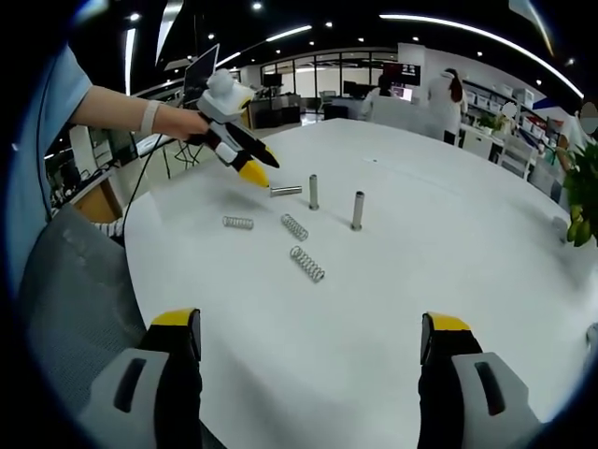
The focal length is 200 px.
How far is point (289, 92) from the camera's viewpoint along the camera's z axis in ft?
16.086

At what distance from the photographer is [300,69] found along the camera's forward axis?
4.649 m

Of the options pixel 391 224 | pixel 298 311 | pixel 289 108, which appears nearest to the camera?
pixel 298 311

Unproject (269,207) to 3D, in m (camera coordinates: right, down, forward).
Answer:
(-0.064, -0.037, 0.336)

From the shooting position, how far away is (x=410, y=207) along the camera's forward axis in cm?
32.0

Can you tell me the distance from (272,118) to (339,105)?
1681mm

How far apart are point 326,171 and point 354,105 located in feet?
14.883

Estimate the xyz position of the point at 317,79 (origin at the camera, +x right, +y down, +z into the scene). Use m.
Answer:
(0.310, -4.462, 4.685)

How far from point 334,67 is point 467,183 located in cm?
611.0

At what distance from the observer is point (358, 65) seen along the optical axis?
4113 mm

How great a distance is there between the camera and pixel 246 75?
4.851 meters

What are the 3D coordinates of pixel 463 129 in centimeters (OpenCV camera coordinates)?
(206.2, -130.3, 174.3)

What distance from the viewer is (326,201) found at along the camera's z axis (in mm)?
340

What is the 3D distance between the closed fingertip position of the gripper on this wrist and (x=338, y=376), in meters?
0.069

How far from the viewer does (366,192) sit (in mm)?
362

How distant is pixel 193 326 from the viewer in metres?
0.068

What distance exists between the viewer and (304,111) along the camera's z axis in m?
4.978

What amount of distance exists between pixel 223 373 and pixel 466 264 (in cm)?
32.4

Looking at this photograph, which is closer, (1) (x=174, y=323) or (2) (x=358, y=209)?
(1) (x=174, y=323)

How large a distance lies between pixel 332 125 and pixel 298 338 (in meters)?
0.943

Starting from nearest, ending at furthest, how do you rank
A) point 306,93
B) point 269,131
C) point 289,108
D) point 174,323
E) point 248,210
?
point 174,323 < point 248,210 < point 269,131 < point 289,108 < point 306,93

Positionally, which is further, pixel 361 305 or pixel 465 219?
pixel 465 219

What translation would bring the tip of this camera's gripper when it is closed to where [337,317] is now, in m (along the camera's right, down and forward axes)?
(0.027, 0.026, 0.055)

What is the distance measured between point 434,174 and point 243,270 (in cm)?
49.9

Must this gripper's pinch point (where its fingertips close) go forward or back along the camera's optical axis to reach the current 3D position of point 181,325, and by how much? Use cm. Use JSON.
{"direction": "back", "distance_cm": 6.2}

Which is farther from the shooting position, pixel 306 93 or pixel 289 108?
pixel 306 93

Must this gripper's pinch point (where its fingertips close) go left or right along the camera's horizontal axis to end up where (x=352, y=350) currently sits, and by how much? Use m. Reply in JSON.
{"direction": "right", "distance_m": 0.038}
